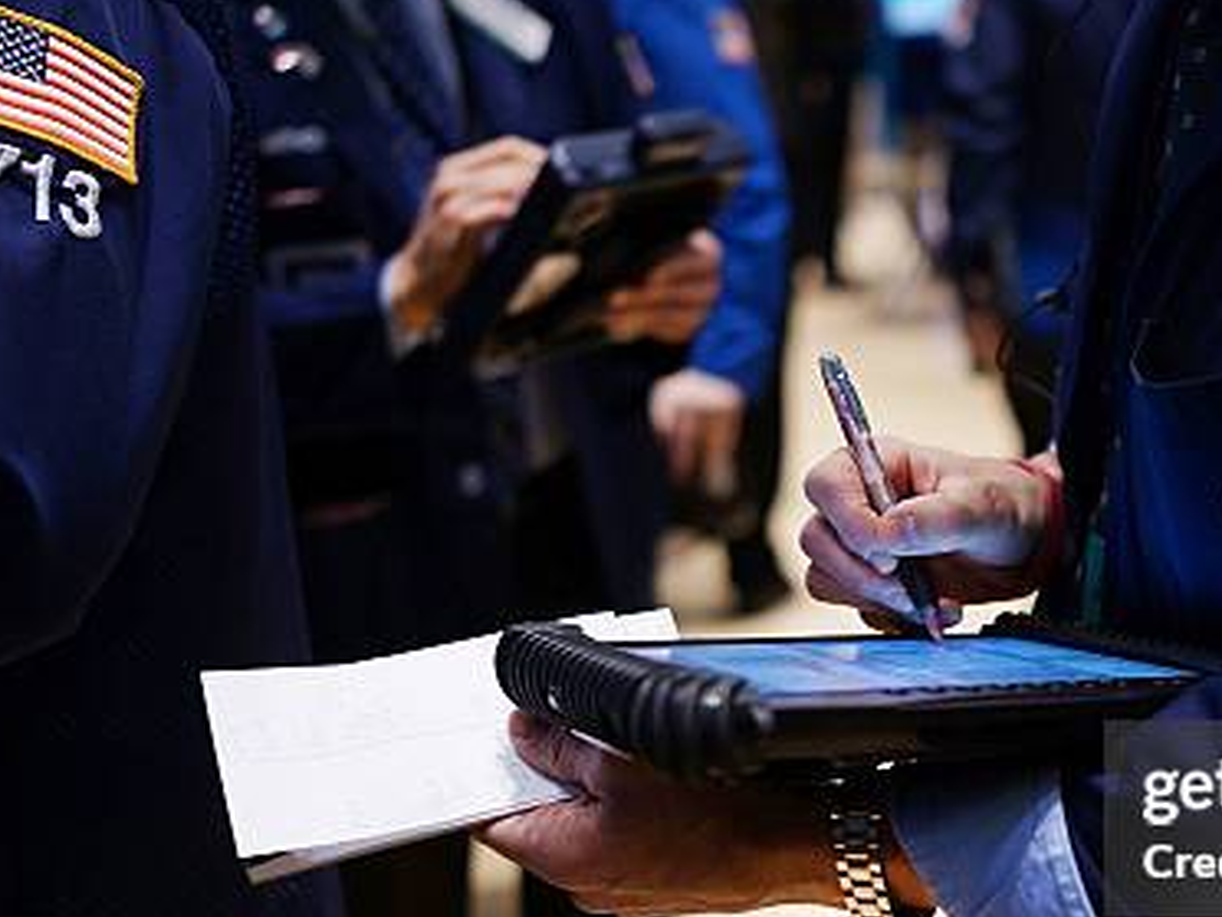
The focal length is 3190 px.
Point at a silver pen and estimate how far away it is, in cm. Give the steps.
Pixel: (878, 484)
Edge pixels: (826, 353), (937, 639)
Size in the image = sqrt((937 - 826)^2 + (639 - 353)^2) = 307 px
True size: about 12.4 cm
Depth = focal length * true size / size in the image = 3190 * 12.4 / 307 = 128.8 cm
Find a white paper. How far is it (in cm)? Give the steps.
Pixel: (376, 747)
Edge pixels: (225, 790), (678, 632)
Size in the image = sqrt((678 - 225)^2 + (790 - 632)^2) = 480 px
True size: about 18.3 cm
Depth = focal length * true size / size in the image = 3190 * 18.3 / 480 = 121.6 cm
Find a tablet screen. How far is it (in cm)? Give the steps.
Pixel: (911, 665)
Edge pixels: (642, 652), (1180, 672)
Size in the image = sqrt((1180 - 642)^2 + (672 - 652)^2) = 538 px
True size: about 19.6 cm
Depth = focal length * true size / size in the image = 3190 * 19.6 / 538 = 116.2 cm
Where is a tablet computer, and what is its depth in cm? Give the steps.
Pixel: (839, 698)
Edge pixels: (510, 698), (1213, 665)
Size in the image = sqrt((1213 - 510)^2 + (698 - 665)^2) = 704 px
True size: about 24.2 cm
Depth = focal length * true size / size in the image = 3190 * 24.2 / 704 = 109.7 cm
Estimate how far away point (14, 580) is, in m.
1.158
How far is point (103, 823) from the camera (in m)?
1.301
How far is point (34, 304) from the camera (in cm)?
114.9
